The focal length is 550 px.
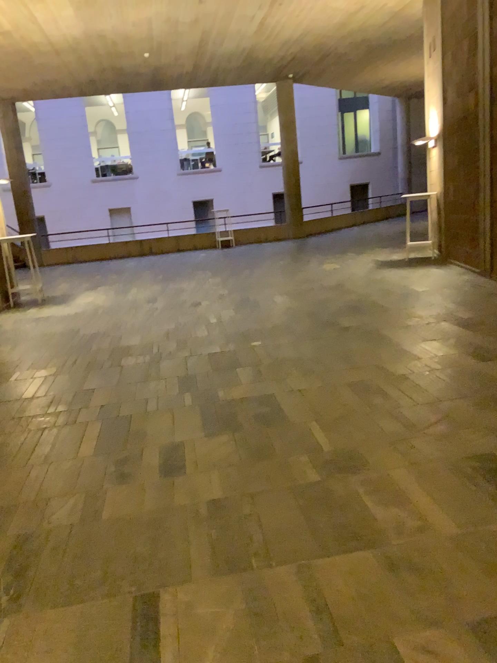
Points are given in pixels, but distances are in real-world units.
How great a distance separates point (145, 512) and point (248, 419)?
1178 millimetres

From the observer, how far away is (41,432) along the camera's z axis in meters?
3.85

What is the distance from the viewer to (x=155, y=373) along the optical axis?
16.1 feet

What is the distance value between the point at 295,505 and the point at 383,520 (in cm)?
42

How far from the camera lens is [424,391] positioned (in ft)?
12.7

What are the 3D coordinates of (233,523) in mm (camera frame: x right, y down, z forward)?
(-67, 921, 2551)

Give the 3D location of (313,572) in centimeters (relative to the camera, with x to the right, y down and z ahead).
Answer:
(26, 97, 216)

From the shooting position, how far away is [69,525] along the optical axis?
2.66 m

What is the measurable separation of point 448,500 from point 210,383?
233cm

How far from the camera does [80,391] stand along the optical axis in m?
4.63

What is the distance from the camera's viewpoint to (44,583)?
227 centimetres

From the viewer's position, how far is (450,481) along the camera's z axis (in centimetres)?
270

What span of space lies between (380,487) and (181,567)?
1051 mm

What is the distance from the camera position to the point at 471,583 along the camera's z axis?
2025mm

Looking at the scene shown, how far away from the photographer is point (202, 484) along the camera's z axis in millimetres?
2934

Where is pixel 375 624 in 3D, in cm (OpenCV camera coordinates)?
(44, 102, 188)

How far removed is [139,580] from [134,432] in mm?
1543

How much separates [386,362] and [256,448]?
1668mm
